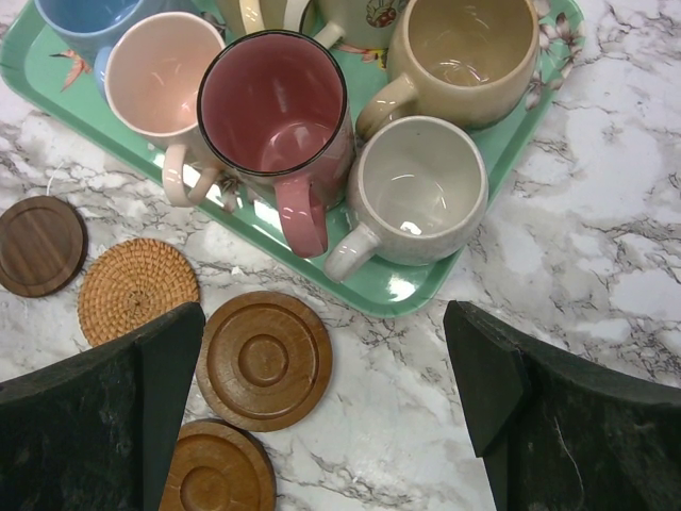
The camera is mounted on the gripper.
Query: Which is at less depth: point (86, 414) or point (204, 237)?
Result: Point (86, 414).
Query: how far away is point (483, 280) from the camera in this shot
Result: About 13.1 inches.
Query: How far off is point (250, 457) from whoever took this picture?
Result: About 12.6 inches.
